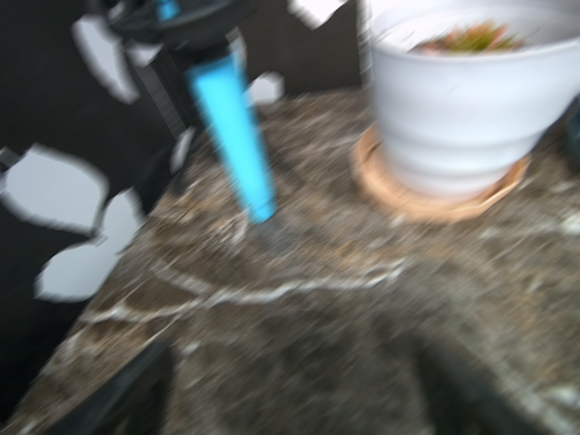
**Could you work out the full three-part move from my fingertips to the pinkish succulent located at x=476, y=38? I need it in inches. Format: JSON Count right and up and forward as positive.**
{"right_in": 4.7, "up_in": 4.3, "forward_in": 5.1}

